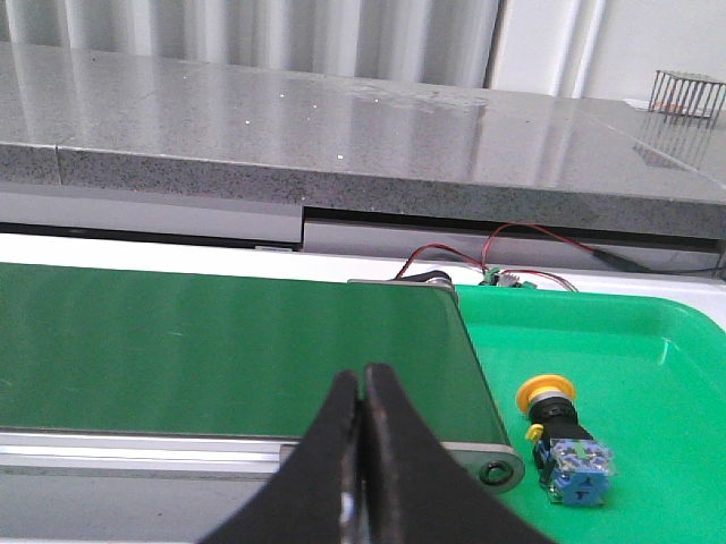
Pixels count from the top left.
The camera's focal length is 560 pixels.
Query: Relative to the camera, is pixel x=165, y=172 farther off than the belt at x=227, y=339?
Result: yes
